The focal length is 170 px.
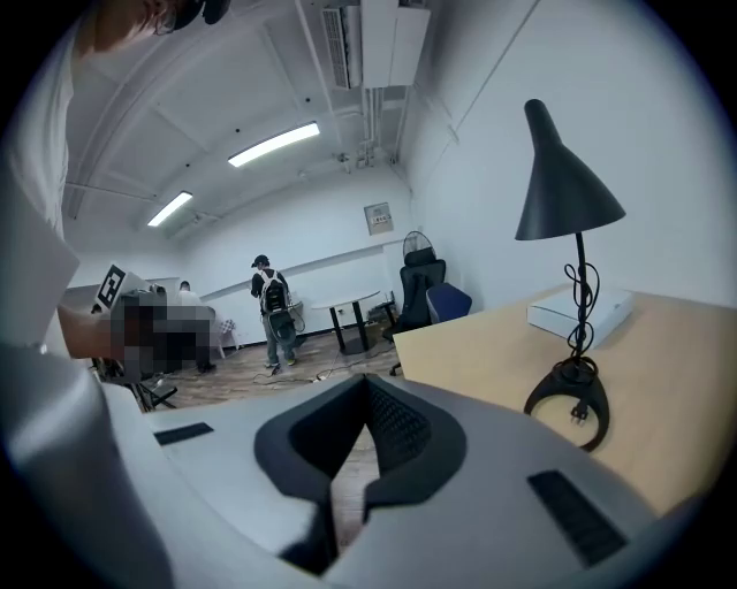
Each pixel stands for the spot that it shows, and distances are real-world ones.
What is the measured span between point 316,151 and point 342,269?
2046mm

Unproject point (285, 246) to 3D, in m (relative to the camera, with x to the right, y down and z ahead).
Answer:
(-1.588, -0.820, 3.005)

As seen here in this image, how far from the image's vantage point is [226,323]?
310.7 centimetres

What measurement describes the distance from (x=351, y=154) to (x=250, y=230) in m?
2.39

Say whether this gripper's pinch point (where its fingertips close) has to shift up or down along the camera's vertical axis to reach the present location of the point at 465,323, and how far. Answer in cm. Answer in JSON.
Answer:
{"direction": "down", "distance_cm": 7.4}

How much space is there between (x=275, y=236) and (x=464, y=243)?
10.223 ft

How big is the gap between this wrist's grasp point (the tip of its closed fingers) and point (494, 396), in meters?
0.32

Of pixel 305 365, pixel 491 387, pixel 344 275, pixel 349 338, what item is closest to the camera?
pixel 491 387

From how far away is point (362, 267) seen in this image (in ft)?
10.14

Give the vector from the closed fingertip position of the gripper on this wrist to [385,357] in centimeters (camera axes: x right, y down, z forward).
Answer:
(17.7, 70.8, 180.2)

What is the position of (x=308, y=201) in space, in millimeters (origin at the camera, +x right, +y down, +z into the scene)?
(-1153, -1650, 2927)

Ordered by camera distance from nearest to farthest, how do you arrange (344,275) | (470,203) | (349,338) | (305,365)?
(470,203), (305,365), (349,338), (344,275)

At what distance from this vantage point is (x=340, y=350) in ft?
7.68

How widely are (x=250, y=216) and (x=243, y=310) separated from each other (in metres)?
1.90

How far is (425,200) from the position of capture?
2351mm

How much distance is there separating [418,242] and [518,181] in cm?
148.3

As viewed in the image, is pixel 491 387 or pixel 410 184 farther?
pixel 410 184

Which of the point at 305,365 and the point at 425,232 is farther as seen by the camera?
the point at 425,232

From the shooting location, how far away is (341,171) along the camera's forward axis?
2.89 metres

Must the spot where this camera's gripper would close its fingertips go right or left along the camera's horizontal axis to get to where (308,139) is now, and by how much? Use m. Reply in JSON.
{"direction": "left", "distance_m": 0.902}

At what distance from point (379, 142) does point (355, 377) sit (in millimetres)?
3316

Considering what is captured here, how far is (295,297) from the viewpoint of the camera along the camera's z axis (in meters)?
3.13

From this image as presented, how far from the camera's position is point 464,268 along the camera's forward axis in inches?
70.20

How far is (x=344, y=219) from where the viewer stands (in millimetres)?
2981

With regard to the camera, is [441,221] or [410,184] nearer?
[441,221]

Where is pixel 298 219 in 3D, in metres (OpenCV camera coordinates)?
(-1.319, -1.325, 2.955)

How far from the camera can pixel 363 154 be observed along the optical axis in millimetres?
2546
